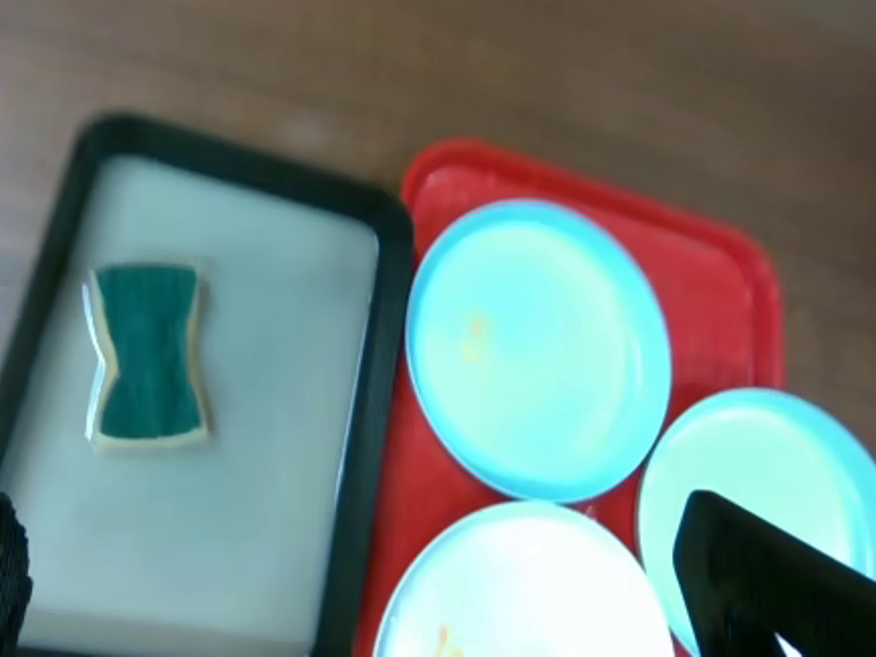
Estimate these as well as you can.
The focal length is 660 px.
Operator: how long is the sponge seen at (x=141, y=295)
Robot: 8.8 centimeters
Operator: Tell me how wide the sponge seen at (x=141, y=295) is.
Robot: 4.6 centimeters
Operator: What's the camera's distance to the red tray seen at (x=705, y=267)?
Robot: 47.8 centimeters
Operator: Which one is farther, camera-wise: the plate seen at (x=536, y=347) or the sponge seen at (x=141, y=295)?
Robot: The plate
